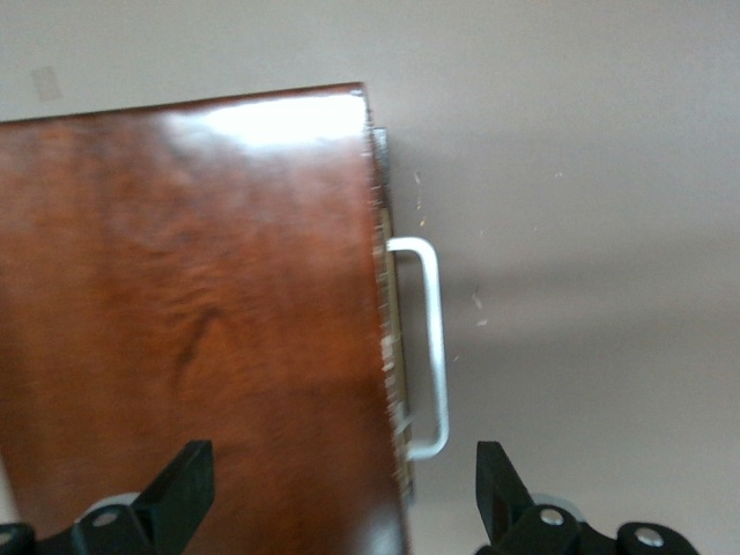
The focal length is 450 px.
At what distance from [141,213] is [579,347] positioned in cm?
43.2

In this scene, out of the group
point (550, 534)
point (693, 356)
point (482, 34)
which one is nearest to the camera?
point (550, 534)

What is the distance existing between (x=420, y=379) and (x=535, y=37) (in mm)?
358

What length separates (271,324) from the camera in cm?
26.3

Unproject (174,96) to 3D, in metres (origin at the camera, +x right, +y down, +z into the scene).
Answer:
(-0.196, -0.182, 0.436)

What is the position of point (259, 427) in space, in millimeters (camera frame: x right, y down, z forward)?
(-71, 90, 278)

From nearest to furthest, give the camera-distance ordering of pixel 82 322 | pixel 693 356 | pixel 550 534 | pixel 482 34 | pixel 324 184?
pixel 550 534 → pixel 324 184 → pixel 82 322 → pixel 482 34 → pixel 693 356

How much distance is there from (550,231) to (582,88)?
0.452 feet

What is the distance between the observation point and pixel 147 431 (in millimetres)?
280

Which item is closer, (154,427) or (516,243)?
(154,427)

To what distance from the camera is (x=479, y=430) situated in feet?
1.65

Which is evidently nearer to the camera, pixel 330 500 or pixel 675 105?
pixel 330 500

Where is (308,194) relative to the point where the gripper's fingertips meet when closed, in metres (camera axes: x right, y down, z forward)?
(-0.026, -0.110, 0.082)

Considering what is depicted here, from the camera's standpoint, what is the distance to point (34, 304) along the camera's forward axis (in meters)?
0.26

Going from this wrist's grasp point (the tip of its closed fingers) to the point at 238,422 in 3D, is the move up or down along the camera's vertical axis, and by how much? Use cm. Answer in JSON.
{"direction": "down", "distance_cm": 2.5}

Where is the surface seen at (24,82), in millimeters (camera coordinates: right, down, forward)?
(-343, -196, 438)

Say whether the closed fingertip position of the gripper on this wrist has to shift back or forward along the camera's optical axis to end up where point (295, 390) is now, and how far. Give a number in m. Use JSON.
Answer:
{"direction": "forward", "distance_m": 0.107}

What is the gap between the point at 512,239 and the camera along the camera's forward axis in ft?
1.50

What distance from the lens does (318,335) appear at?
263 millimetres

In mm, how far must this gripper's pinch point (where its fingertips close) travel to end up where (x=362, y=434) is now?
117

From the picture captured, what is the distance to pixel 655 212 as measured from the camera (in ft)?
1.46

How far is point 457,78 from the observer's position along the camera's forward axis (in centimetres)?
42.5

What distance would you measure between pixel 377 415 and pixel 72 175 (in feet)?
0.73

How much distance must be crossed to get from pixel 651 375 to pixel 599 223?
0.18 meters

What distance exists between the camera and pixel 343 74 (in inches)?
16.81

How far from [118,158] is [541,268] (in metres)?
0.39

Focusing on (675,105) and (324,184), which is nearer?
(324,184)
